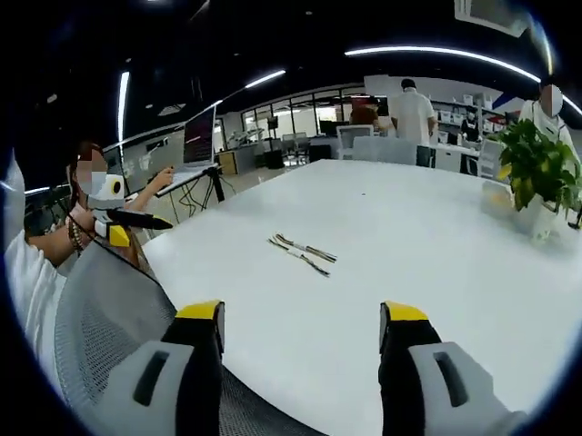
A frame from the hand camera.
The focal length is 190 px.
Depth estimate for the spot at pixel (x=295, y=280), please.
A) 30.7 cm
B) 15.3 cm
A
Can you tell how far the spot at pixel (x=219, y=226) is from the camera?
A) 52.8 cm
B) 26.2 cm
A
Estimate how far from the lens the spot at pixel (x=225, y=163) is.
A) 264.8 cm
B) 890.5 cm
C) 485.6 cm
C
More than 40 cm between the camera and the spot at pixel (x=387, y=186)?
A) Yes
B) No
A
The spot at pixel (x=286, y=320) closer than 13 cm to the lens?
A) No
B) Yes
A
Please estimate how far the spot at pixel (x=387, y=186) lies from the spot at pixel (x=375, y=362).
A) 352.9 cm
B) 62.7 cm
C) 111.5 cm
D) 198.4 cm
B
